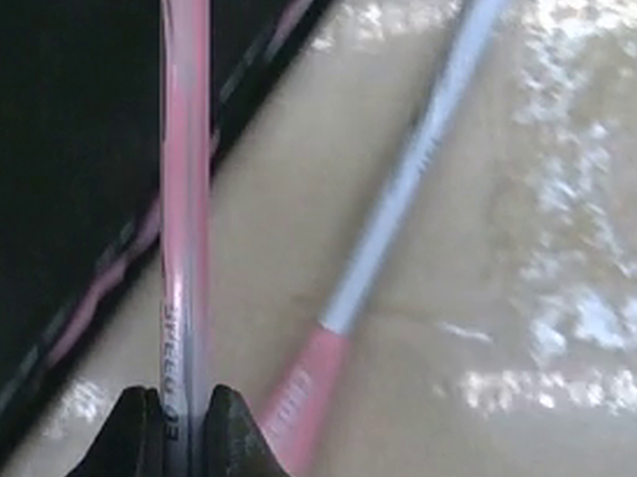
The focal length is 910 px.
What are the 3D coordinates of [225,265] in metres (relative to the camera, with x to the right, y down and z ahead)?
(-0.022, 0.006, 0.210)

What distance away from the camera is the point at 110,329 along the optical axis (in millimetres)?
211

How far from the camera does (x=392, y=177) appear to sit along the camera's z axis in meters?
0.207

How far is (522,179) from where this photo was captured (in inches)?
8.17

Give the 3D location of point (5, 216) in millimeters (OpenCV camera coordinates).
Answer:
(-72, -5, 205)

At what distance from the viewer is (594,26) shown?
0.669ft

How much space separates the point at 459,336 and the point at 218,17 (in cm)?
8.9

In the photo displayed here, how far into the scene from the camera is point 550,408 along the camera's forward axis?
21.4 centimetres

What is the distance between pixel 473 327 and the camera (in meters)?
0.211

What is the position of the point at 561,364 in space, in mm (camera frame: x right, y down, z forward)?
(54, 29, 212)

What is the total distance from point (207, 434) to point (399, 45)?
0.114 metres

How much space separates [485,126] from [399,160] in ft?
0.064

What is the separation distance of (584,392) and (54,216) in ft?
0.417

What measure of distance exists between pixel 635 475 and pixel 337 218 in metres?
0.090

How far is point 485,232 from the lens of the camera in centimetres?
20.9

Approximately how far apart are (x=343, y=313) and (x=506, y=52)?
0.066 metres

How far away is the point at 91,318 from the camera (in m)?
0.210

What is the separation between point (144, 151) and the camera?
0.670 feet
